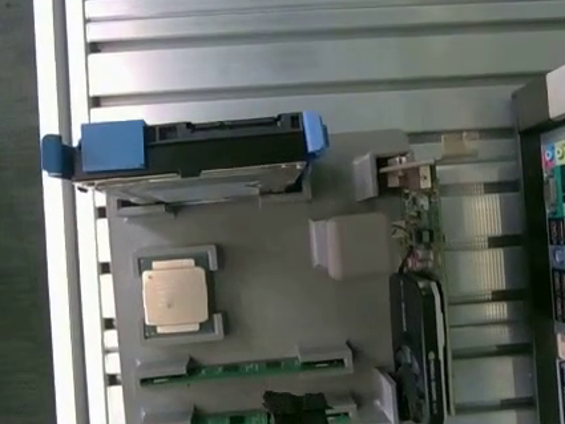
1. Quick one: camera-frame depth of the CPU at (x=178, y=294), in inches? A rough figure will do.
approximately 14 in
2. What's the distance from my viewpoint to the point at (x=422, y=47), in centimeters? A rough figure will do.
approximately 39 cm
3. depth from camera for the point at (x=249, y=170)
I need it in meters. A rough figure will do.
approximately 0.23 m
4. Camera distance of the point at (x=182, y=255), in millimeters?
approximately 356 mm
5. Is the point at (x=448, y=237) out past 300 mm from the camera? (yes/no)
yes
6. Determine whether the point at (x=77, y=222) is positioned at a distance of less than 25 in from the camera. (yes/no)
yes
